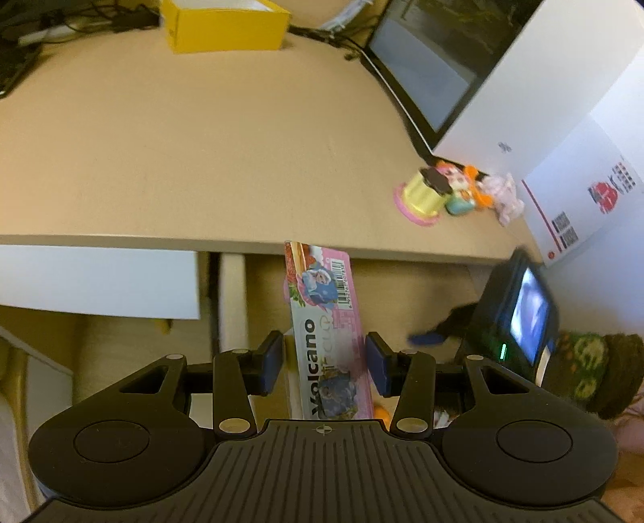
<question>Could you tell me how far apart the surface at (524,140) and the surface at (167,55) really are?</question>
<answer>532mm</answer>
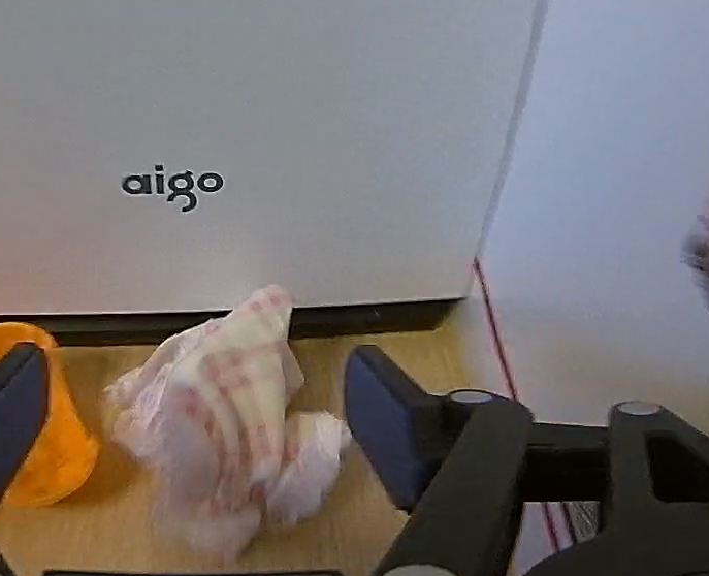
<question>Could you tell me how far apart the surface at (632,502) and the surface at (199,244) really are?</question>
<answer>172mm</answer>
